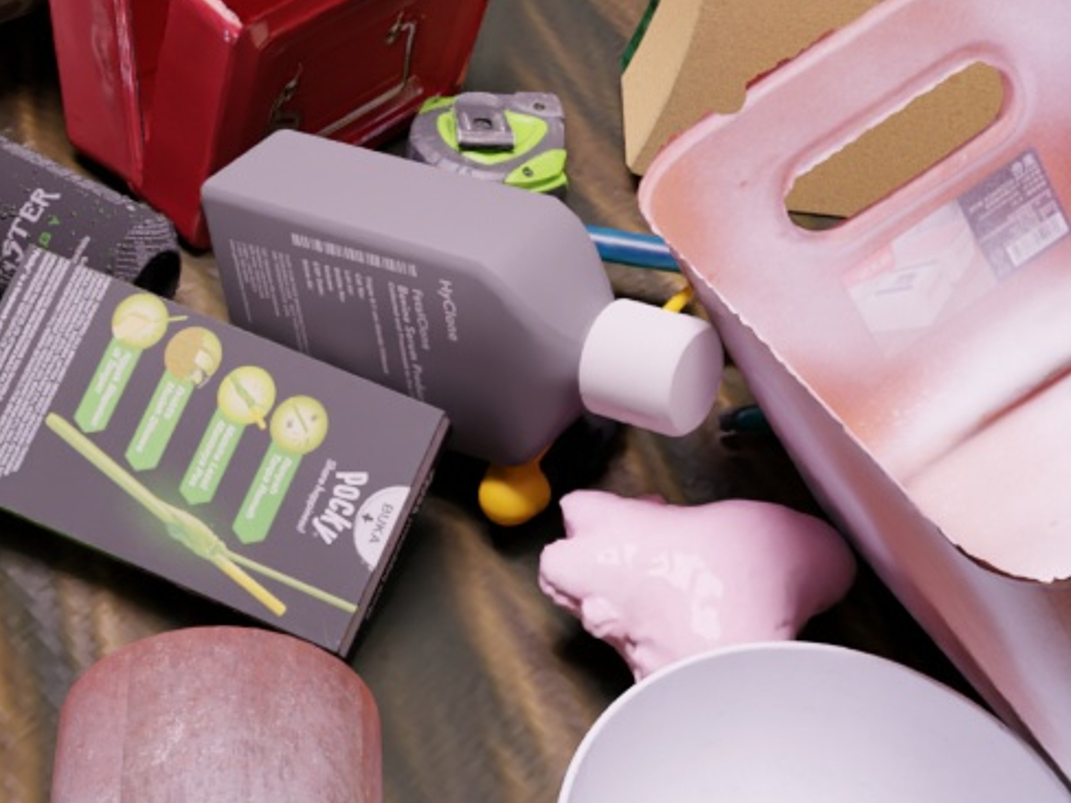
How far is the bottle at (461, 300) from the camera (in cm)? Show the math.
Edges: (225, 168), (691, 434)
True span ≈ 17.3 cm
Span in pixels = sqrt((691 - 225)^2 + (434 - 168)^2) = 537 px
Focal length ≈ 2010 px
Distance from the camera = focal length * true span / span in pixels = 2010 * 17.3 / 537 = 64.8 cm
